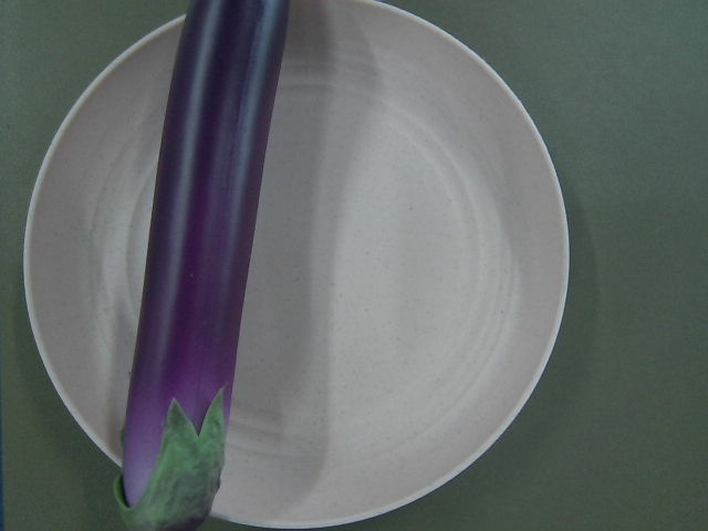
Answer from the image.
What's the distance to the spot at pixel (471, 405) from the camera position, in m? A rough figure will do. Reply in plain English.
Along the camera's viewing axis, the spot at pixel (471, 405) is 0.22 m out.
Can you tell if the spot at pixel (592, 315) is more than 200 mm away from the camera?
yes
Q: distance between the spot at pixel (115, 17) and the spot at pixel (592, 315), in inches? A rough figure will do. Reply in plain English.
A straight line from the spot at pixel (115, 17) to the spot at pixel (592, 315) would be 11 in long.
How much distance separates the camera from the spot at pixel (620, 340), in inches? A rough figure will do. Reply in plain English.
Measured from the camera, the spot at pixel (620, 340) is 10 in away.
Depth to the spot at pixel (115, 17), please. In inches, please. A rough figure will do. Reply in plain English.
The z-distance from the camera to the spot at pixel (115, 17) is 10 in.
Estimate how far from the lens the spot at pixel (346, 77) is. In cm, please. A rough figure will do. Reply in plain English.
The spot at pixel (346, 77) is at a depth of 25 cm.
